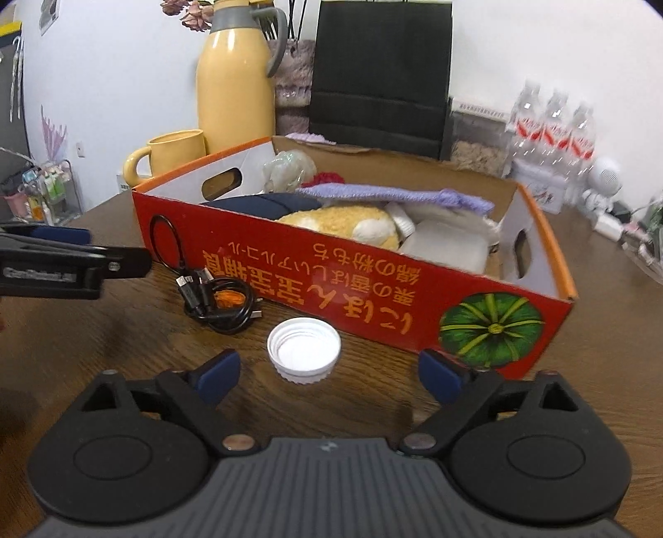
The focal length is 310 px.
(1) From the camera, how far is the purple cloth at (450, 198), in meters?
Solution: 0.192
(2) Guess how far the box at (500, 318) is from the lens. [meters]
Solution: 0.144
(3) What is the distance between the purple cloth at (450, 198) and the box at (500, 318), measured point to point, in meters?
Solution: 0.089
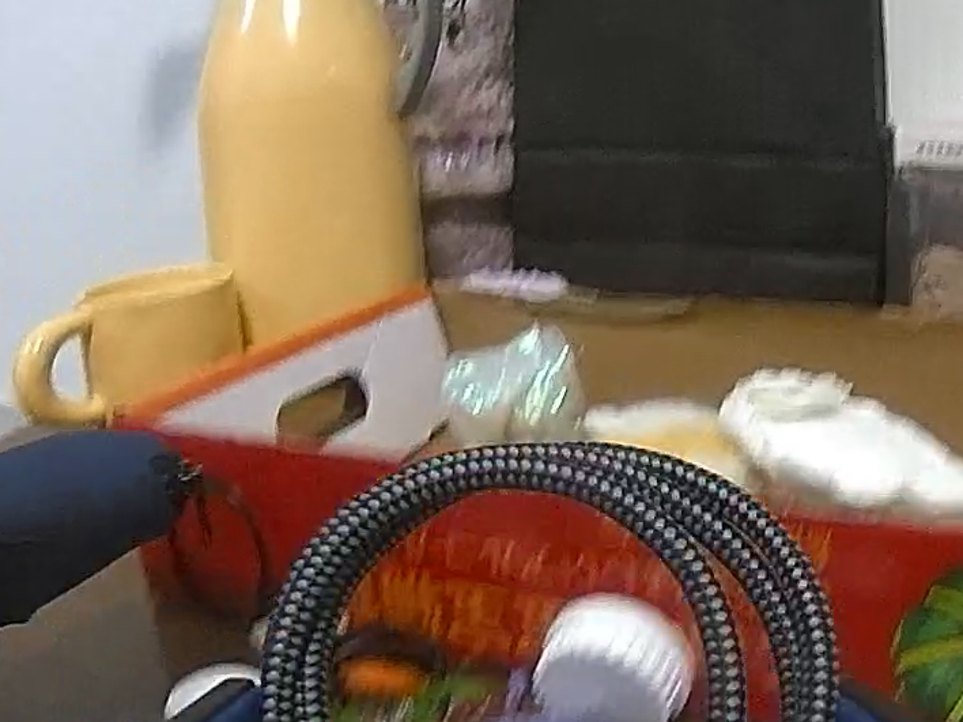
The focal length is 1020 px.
(4) From the camera, how far is the white bottle cap at (615, 664), in meters?
Solution: 0.251
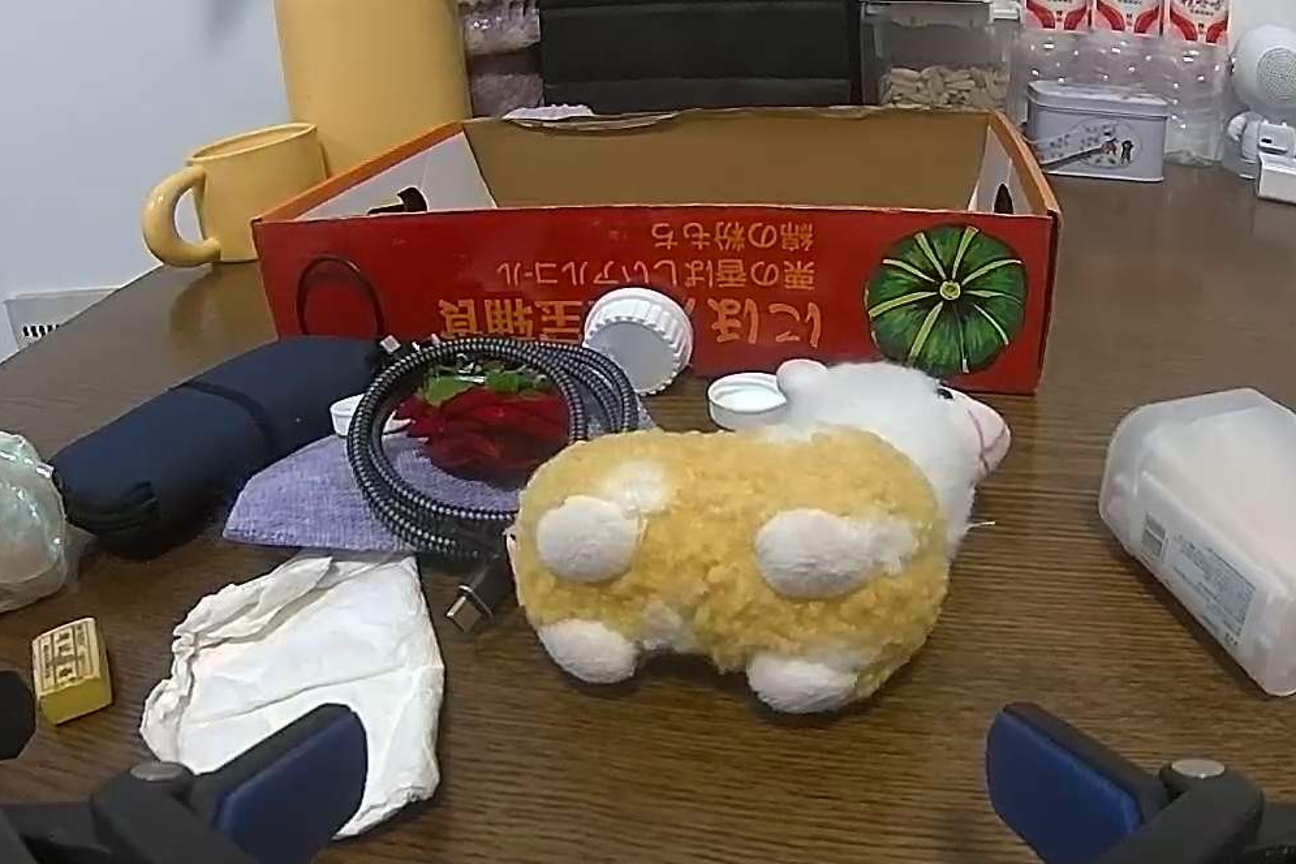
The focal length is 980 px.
(5) From the camera, how far is the yellow thermos jug, in meters?
Solution: 0.600
